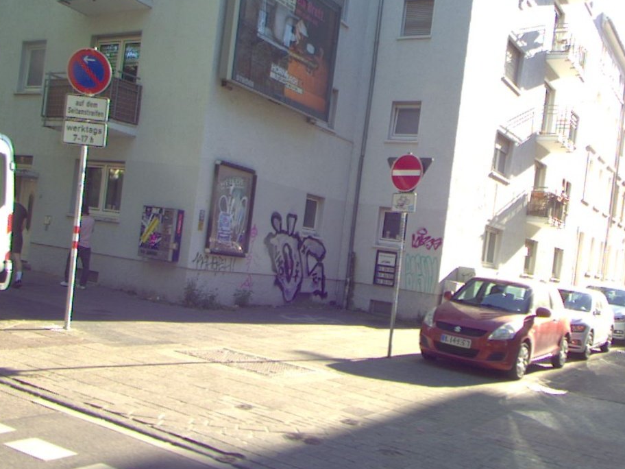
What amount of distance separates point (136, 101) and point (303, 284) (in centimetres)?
580

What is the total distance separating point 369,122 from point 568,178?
41.4 ft

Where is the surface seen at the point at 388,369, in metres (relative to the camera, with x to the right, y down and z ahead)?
(1.10, 1.88, 9.65)

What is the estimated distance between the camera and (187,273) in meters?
13.8

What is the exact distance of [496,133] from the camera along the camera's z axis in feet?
63.9

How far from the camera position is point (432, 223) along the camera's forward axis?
17.2 metres

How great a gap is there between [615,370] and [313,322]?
6133 mm

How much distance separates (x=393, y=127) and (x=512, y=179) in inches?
204

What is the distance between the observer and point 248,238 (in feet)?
49.3

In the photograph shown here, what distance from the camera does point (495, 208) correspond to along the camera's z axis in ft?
65.9

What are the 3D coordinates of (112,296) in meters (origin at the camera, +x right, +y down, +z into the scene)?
(-3.96, 1.20, 13.64)

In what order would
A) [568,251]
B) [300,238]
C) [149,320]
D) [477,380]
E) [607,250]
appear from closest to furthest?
[477,380] → [149,320] → [300,238] → [568,251] → [607,250]

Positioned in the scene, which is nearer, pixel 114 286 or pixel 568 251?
pixel 114 286

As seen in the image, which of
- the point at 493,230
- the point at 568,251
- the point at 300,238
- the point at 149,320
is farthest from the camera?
the point at 568,251

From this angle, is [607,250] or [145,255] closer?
[145,255]

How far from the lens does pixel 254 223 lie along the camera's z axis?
15400 millimetres

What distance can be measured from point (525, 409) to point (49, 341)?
235 inches

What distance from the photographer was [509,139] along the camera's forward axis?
20.9m

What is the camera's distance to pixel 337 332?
13334mm

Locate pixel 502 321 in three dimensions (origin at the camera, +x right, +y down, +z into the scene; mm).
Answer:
(2934, 1299, 10236)

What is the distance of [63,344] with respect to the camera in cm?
848

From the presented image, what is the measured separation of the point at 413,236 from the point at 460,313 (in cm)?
710

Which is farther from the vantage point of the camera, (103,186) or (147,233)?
(103,186)
